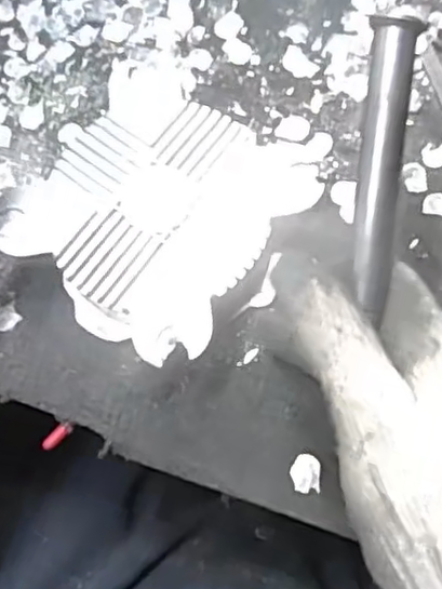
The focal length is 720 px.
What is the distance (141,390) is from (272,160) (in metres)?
0.143

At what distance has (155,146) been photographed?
15.39 inches

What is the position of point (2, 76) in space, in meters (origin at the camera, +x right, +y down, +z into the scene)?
(-0.136, -0.138, 0.460)

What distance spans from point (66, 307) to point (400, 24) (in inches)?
9.13

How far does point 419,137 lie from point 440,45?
2.57 inches

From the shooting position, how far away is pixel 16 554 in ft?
1.655

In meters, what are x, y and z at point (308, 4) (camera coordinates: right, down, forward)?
(0.056, -0.186, 0.449)

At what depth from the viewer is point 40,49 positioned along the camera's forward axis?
0.462 m

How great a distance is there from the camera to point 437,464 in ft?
0.869

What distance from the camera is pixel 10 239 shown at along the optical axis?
1.268 ft

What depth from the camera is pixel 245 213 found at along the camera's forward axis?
0.375m

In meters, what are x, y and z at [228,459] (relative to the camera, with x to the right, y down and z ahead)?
(0.005, 0.086, 0.385)

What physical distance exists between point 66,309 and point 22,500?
185mm

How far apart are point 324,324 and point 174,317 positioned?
99 mm

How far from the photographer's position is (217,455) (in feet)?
1.267

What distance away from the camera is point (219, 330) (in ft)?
1.308

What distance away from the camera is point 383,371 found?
10.96 inches
